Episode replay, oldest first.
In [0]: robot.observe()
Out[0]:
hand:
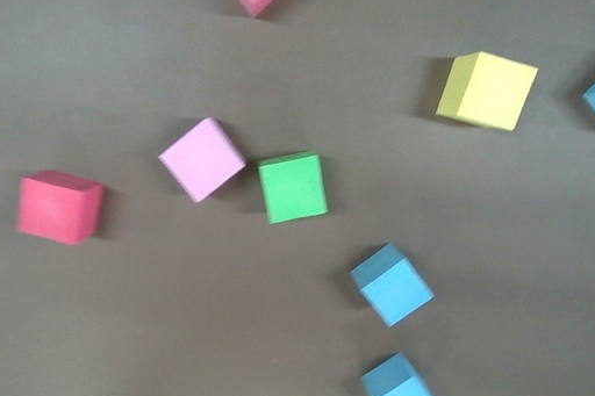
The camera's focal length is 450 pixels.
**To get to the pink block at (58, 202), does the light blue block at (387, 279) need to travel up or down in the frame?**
up

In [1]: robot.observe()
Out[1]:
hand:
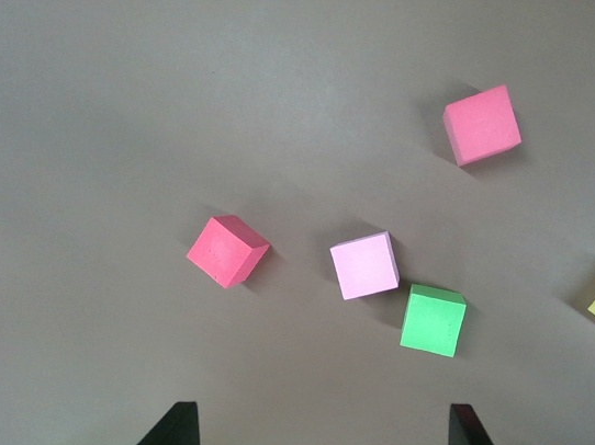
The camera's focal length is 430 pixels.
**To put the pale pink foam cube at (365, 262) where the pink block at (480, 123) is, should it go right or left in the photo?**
right

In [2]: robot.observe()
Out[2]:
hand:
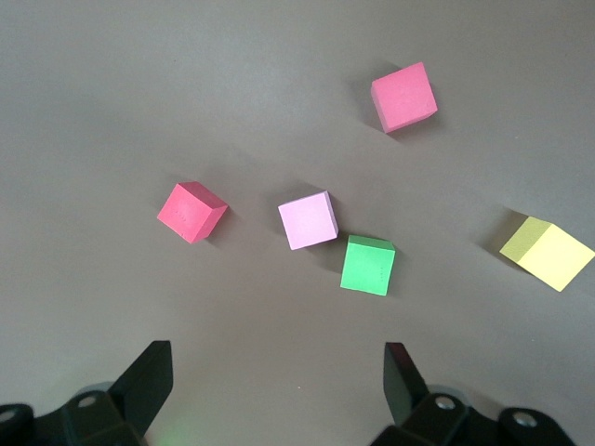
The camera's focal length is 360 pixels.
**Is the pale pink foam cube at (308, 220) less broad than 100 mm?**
yep

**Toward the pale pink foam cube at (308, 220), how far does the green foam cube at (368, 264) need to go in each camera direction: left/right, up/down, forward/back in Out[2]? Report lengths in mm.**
77 mm left; 56 mm up; 3 mm forward

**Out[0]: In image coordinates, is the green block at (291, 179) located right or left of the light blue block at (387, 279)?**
left

